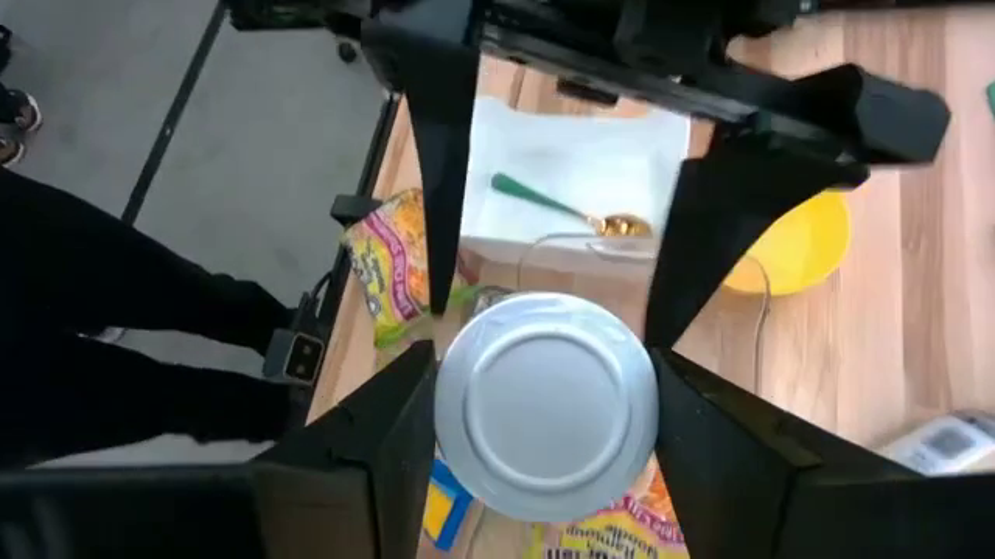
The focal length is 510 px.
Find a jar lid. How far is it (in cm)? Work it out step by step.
Position in the image: (548, 410)
Edges: (546, 294), (546, 520)
Size in the image = 520 − 294 = 226 px
Actual size ≈ 4.2 cm
Distance from the camera = focal length × actual size / size in the image = 510 × 4.2 / 226 = 9.5 cm
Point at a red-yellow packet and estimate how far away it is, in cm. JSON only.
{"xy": [630, 530], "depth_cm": 34.3}
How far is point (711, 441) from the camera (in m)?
0.076
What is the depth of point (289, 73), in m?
1.855
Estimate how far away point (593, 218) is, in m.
0.474
